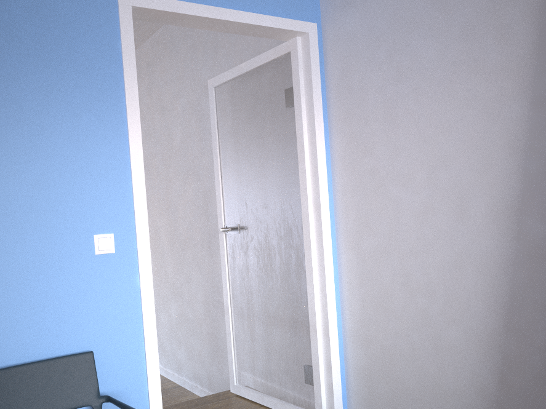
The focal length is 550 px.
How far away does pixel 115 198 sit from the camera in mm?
2248

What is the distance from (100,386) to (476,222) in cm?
163

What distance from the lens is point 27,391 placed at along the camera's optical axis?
1.95 metres

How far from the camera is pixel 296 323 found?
2988 mm

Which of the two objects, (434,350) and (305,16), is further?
(305,16)

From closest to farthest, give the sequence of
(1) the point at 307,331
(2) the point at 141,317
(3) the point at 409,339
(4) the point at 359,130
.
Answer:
(2) the point at 141,317 < (3) the point at 409,339 < (4) the point at 359,130 < (1) the point at 307,331

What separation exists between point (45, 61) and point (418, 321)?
1.88 metres

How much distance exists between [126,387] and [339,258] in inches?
48.6

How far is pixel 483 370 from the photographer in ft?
6.95

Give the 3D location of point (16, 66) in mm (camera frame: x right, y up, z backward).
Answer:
(-964, 520, -2081)

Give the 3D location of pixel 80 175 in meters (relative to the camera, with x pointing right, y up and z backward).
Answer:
(-0.77, 0.11, -2.18)

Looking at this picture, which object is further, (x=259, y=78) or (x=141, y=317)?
(x=259, y=78)

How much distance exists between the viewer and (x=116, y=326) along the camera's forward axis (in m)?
2.22

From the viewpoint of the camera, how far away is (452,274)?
223 centimetres

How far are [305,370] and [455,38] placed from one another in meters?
1.82

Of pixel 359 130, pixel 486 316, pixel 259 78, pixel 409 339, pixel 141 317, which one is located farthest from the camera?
pixel 259 78

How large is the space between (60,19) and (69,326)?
1.21 metres

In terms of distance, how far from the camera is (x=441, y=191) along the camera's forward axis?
2268mm

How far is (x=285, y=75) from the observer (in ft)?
9.76

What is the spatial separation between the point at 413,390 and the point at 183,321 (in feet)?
8.59

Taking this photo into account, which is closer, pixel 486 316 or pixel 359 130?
pixel 486 316

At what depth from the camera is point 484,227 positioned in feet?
6.89

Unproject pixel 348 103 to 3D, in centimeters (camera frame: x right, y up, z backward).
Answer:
(38, 50, -273)
